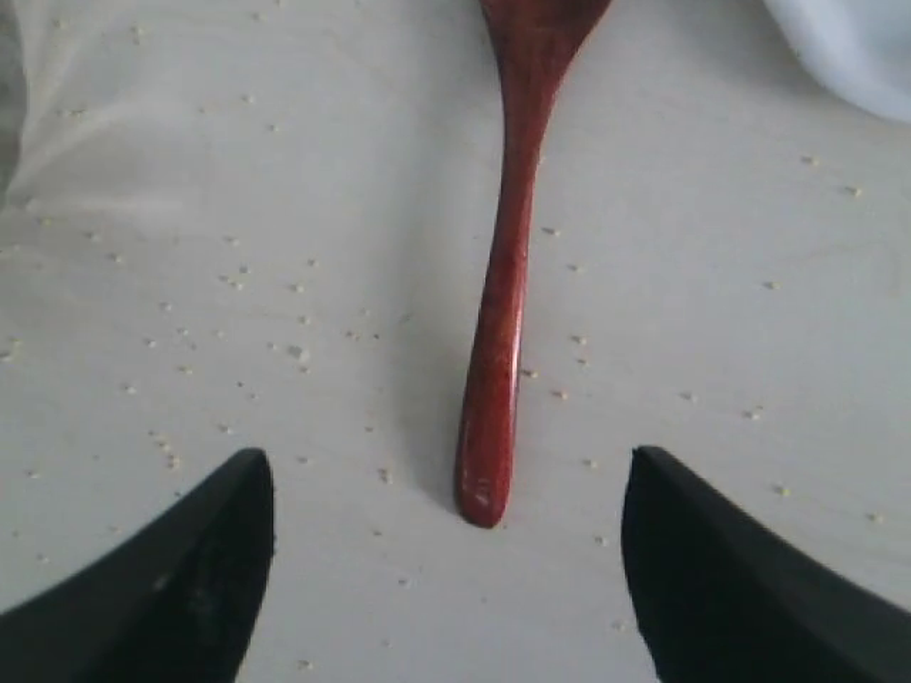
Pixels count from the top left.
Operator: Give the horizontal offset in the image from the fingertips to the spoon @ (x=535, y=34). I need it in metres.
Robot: I'd say 0.022 metres to the right.
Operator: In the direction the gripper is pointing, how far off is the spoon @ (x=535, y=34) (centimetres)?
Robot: 8.6 centimetres or so.
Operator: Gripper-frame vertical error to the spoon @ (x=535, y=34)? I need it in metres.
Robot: You'd move 0.075 metres up.
